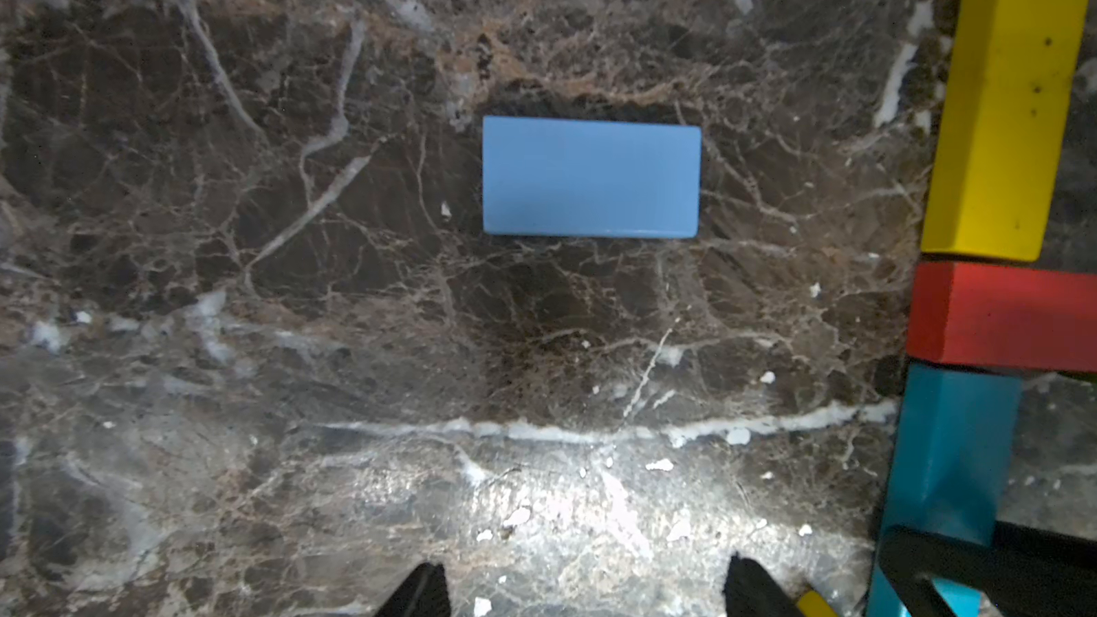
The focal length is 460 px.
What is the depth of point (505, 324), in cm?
14.3
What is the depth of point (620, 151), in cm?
12.7
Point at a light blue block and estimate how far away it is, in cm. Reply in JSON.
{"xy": [592, 177], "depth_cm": 12.7}
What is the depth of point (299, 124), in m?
0.131
